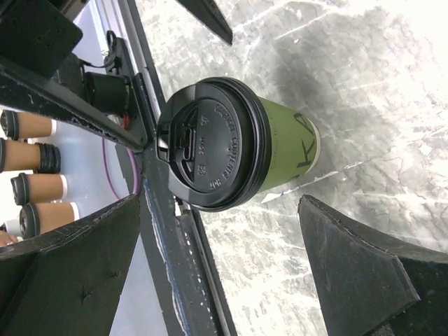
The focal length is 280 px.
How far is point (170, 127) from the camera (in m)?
0.188
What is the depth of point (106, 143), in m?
0.531
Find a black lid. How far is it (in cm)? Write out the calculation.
Pixel: (206, 126)
Edges: (212, 83), (212, 210)
Apparent size = 210 − 83 = 127 px
Physical size ≈ 7.8 cm
Distance = focal length × physical size / apparent size = 280 × 7.8 / 127 = 17.2 cm
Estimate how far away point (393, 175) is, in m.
0.208
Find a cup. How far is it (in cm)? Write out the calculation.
Pixel: (236, 145)
Edges: (205, 80), (258, 191)
Apparent size = √((258 − 205)² + (191 − 80)²) = 123 px
Physical size ≈ 7.5 cm
Distance = focal length × physical size / apparent size = 280 × 7.5 / 123 = 17.1 cm
